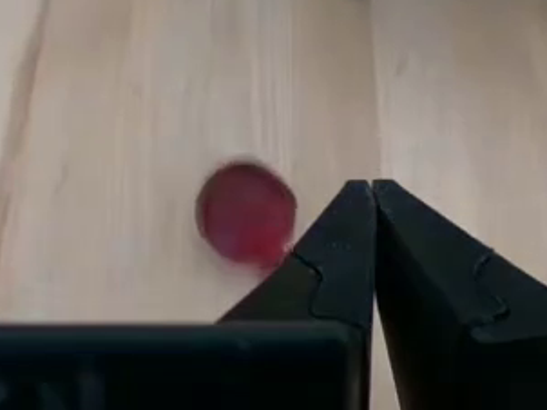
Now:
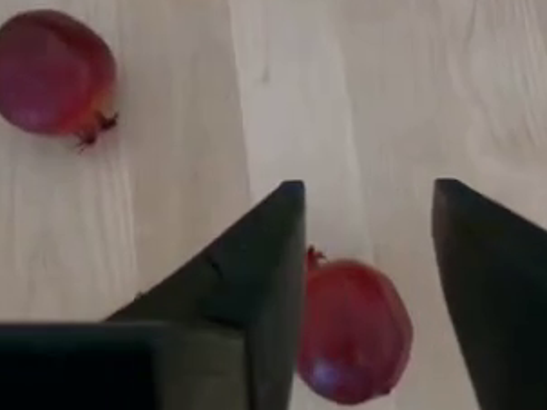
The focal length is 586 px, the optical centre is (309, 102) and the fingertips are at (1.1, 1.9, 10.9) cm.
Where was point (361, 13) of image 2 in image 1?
[493, 182]
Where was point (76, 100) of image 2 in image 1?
[267, 236]
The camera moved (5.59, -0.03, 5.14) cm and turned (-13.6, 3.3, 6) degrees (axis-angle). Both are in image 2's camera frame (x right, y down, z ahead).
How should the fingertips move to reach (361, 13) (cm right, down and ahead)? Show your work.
Match in image 1: (493, 182)
Lens distortion: small
Without the rotation = (493, 182) rotated by (13.6, -3.3, -6) degrees = (456, 25)
Shift in x = 456 − 361 = 95 px
Pixels from centre = 456 − 309 = 147 px
Depth = (focal length × move right − pixels from centre × move ahead) / shift = (586 × 5.59 − 147 × 5.14) / 95 = (3275.74 − 755.58) / 95 = 2520.16 / 95 = 26.5 cm
Right of the camera = (x − centre x) × depth / focal length = (361 − 309) × 26.5 / 586 = 2.4 cm
Down from the camera = (y − centre y) × depth / focal length = (13 − 102) × 26.5 / 586 = -4.0 cm
Offset = (right, down, depth) − fingertips = (2.4, -4.0, 26.5) − (1.1, 1.9, 10.9) = (1.3, -5.9, 15.6) cm
Between the fingers? no
